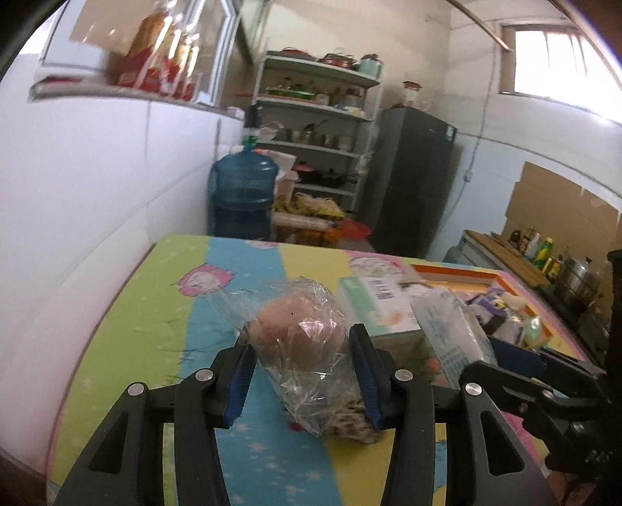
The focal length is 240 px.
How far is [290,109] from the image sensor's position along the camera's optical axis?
5.998 ft

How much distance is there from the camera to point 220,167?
2.750 ft

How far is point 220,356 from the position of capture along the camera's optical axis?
88 mm

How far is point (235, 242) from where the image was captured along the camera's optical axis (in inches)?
16.83

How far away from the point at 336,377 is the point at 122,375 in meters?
0.215

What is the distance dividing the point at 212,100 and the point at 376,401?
124.9 cm

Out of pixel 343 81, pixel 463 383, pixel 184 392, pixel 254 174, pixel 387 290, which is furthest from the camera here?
pixel 343 81

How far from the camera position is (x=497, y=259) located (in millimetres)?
953

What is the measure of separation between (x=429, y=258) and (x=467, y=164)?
3.442ft

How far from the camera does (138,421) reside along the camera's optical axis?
0.048m

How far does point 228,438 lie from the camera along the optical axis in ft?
0.491

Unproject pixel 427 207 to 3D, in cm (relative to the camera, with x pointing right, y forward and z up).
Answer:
(112.6, 199.8, 54.9)

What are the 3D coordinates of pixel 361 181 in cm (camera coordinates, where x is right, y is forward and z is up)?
(54.7, 225.0, 84.6)

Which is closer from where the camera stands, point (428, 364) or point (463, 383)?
point (463, 383)

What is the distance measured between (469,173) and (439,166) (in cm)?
30.8

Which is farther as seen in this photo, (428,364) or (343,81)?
(343,81)

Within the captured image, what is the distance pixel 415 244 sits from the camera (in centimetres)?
219.7

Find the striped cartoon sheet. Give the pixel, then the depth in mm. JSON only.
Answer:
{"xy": [163, 311], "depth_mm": 252}
